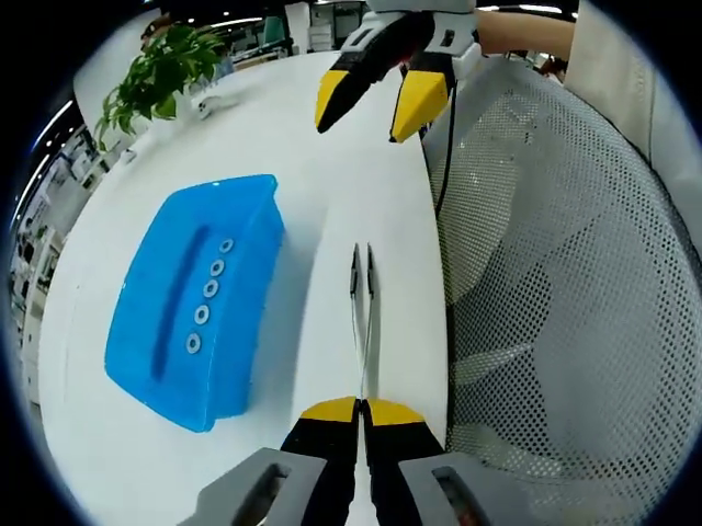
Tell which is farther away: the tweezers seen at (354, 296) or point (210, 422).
The tweezers seen at (354, 296)
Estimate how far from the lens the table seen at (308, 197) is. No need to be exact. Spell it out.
Eight inches
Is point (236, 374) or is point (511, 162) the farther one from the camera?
Point (511, 162)
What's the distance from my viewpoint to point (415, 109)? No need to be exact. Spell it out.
Four inches
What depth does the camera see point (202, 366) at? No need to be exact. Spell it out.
Five inches
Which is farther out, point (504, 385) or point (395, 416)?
Point (504, 385)
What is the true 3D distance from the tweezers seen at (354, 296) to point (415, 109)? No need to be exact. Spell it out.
Five inches
